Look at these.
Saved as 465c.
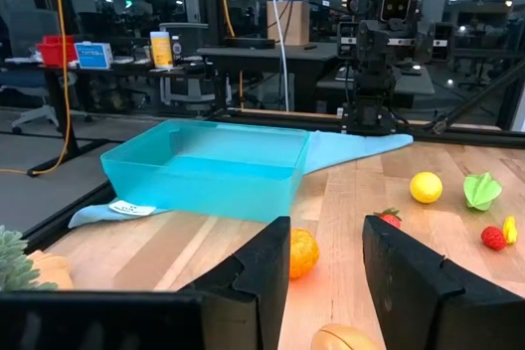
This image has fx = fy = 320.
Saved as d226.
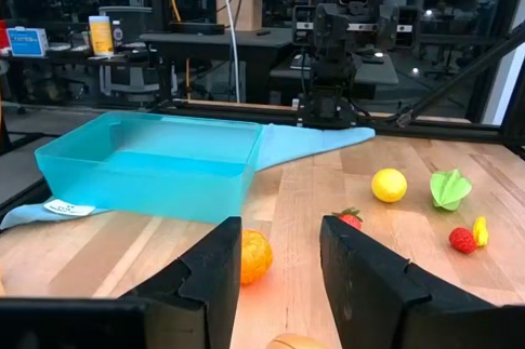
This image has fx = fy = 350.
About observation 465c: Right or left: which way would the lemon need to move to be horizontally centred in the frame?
Left
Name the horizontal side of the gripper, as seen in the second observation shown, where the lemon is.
Right
